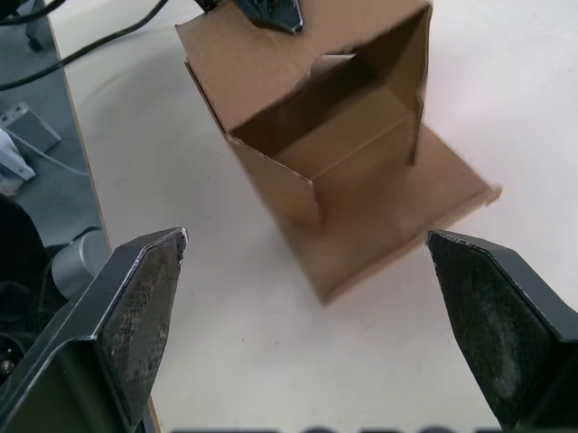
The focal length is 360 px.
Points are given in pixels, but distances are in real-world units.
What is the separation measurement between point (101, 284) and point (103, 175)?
0.232 m

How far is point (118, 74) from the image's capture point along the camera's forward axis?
1.050ft

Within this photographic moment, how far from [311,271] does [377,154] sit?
7.5 centimetres

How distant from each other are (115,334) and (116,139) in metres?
0.260

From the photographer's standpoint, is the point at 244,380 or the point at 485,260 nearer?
the point at 485,260

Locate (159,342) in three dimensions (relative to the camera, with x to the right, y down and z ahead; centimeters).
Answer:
(-2.9, 3.0, 8.1)

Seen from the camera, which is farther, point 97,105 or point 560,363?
point 97,105

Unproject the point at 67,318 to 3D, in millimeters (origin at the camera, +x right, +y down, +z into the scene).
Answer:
(-38, 18, 60)

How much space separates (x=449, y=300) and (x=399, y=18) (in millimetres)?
110

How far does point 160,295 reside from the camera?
0.081 m

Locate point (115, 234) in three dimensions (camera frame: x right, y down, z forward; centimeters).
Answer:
(-11.8, 1.4, 24.0)

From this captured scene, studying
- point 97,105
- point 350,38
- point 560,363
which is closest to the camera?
point 560,363

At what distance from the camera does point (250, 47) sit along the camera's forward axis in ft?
0.536

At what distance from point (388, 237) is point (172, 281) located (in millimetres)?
121

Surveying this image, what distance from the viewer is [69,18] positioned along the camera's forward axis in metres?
0.381

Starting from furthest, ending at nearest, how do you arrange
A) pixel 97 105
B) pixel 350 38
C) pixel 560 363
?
1. pixel 97 105
2. pixel 350 38
3. pixel 560 363

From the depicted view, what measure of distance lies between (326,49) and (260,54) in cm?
3.2

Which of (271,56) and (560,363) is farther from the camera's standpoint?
(271,56)

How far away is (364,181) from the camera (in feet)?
0.642

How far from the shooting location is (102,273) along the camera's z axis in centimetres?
6.9

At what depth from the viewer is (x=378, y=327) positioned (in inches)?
6.78

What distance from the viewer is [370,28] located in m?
0.140

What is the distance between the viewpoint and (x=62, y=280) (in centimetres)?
38.1
